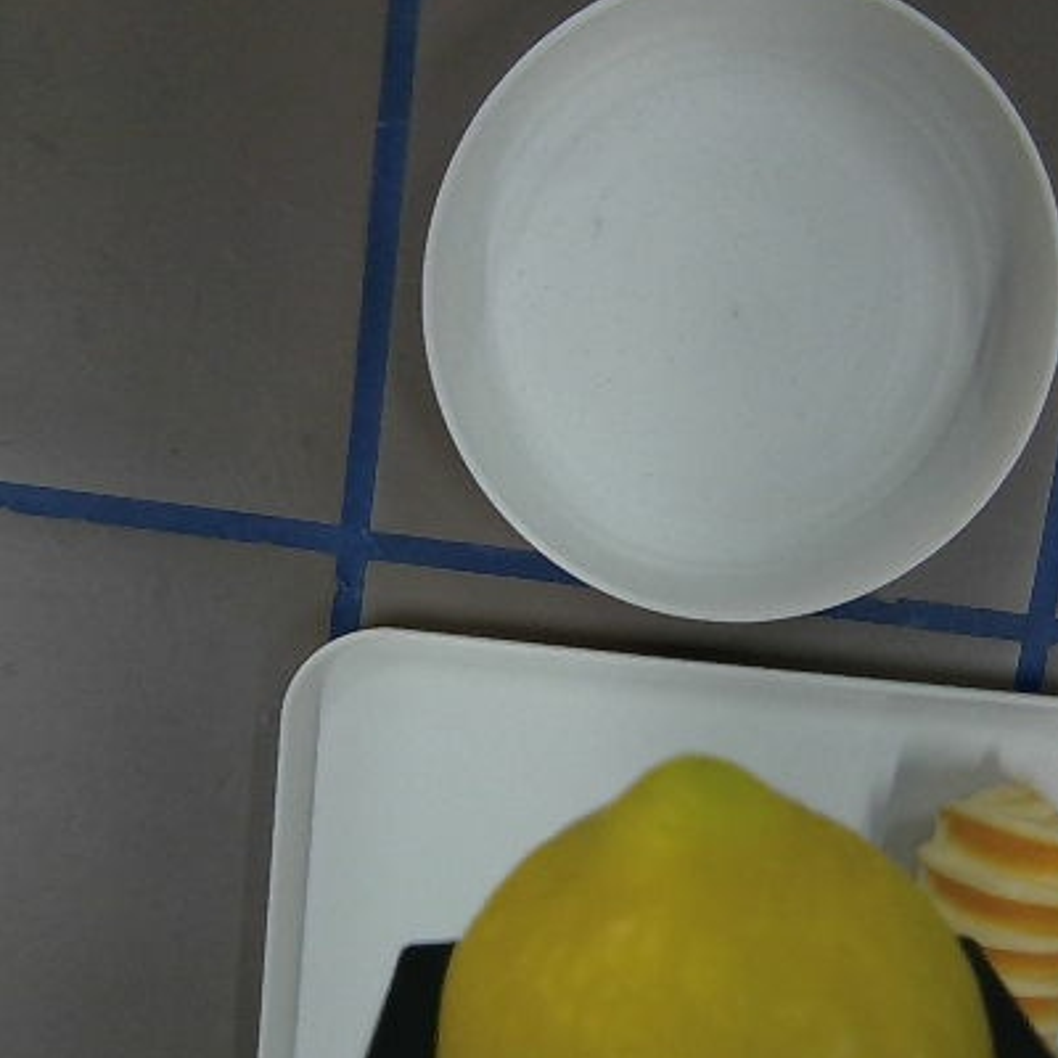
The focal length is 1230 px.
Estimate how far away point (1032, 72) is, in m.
0.392
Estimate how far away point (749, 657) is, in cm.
42.8
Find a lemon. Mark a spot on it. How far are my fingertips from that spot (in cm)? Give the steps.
Where the fingertips would meet: at (685, 1003), depth ≈ 16.0 cm
Lemon: at (710, 998), depth ≈ 10.3 cm
Ahead = object depth - fingertip depth = 10.3 - 16.0 = -5.7 cm
Right of the fingertips ≈ -0.2 cm
Down from the fingertips ≈ -2.1 cm
Straight-line distance = √(ahead² + right² + down²) = √((-5.7)² + (-0.2)² + (-2.1)²) = 6.1 cm
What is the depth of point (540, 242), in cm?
39.4
